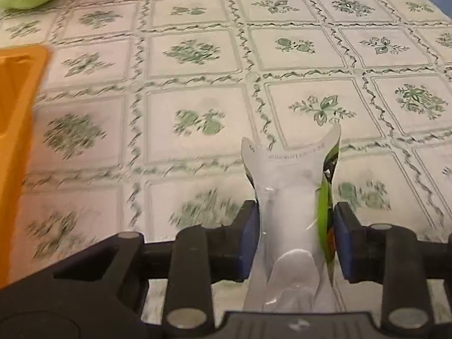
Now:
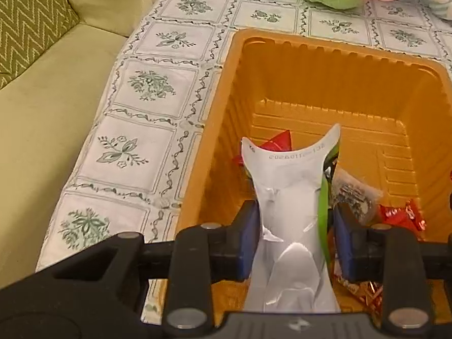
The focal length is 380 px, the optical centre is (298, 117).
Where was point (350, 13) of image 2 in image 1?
[45, 9]
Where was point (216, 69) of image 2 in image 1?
out of view
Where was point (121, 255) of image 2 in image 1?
on the gripper
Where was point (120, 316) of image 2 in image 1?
on the gripper
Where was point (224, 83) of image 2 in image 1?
out of view
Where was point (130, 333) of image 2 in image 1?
on the gripper
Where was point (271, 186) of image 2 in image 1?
moved
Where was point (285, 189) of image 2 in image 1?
moved
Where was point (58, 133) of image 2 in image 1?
out of view
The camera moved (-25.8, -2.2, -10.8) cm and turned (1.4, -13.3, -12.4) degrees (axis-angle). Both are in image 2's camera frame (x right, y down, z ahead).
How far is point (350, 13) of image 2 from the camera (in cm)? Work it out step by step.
In image 1: (45, 9)
Lens distortion: too large to triangulate
Estimated depth ≈ 54.5 cm
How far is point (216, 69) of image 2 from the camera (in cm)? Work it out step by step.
In image 1: out of view, so can't triangulate
Estimated depth ≈ 40.6 cm
